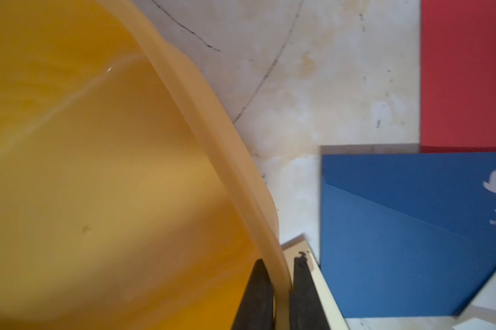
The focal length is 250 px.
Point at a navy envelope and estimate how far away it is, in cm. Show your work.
Pixel: (426, 219)
Opposite edges: (477, 153), (479, 288)
Span in pixels = sqrt((479 - 477)**2 + (288 - 153)**2) = 135 px
Real span ~ 8.8 cm
Depth = focal length * real span / span in pixels = 250 * 8.8 / 135 = 16.3 cm
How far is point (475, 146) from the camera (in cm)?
16.1
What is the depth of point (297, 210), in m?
0.17
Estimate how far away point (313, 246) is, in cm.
16.9
